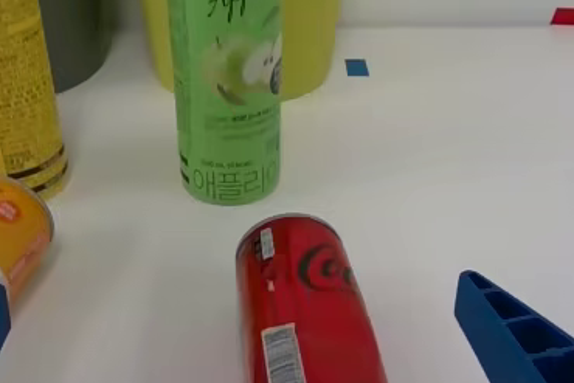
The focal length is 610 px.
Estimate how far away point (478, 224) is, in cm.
35.1
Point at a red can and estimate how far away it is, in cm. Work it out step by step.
Location: (314, 360)
Endpoints: (245, 365), (380, 355)
Size in pixels = sqrt((380 - 245)^2 + (365 - 355)^2) = 135 px
True size: about 4.7 cm
Distance = focal length * true size / size in pixels = 610 * 4.7 / 135 = 21.2 cm
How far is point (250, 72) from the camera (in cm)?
32.9
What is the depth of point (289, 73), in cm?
48.0
